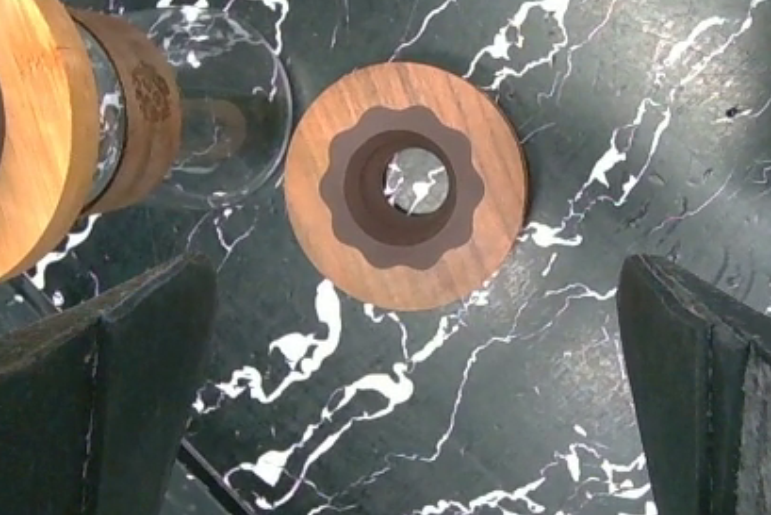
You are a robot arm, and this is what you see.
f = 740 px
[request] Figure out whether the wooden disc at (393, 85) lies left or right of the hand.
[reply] left
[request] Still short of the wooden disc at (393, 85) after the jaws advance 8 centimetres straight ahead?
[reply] yes
